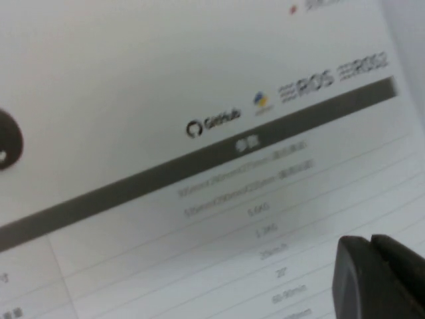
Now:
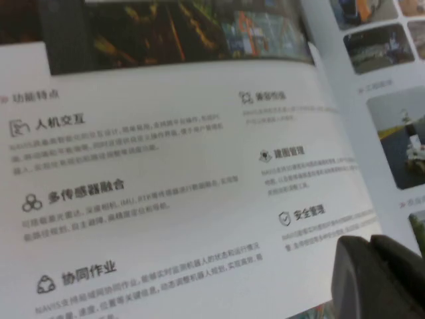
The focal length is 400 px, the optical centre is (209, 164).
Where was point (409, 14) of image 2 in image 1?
out of view
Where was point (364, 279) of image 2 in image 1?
on the gripper
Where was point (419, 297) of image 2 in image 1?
on the gripper
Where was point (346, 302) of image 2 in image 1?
on the gripper
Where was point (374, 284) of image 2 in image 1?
on the gripper
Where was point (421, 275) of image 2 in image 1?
on the gripper
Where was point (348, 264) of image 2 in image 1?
on the gripper
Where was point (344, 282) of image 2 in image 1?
on the gripper
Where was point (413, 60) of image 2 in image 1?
out of view
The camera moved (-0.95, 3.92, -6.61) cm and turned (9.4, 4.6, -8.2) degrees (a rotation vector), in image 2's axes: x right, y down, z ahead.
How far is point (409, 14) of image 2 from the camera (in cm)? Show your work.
Same point in image 1: out of view, so can't triangulate
Depth ≈ 28.7 cm
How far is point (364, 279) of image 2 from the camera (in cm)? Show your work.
Same point in image 1: it moves with the camera, so can't triangulate
Depth ≈ 8.7 cm
